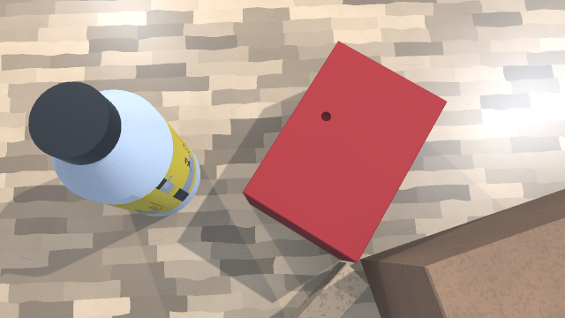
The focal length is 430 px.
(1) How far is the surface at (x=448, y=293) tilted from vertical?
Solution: 90 deg
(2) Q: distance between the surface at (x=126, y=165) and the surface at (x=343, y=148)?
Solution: 109 mm
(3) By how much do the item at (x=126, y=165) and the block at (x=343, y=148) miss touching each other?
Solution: 36 mm
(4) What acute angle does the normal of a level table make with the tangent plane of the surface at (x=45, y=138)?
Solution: 90 deg
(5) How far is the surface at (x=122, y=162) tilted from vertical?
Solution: 28 deg
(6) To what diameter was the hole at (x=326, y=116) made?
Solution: 5 mm
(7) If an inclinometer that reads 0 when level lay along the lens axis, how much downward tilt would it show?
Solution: 78 deg
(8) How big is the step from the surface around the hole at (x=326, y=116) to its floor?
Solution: 5 mm
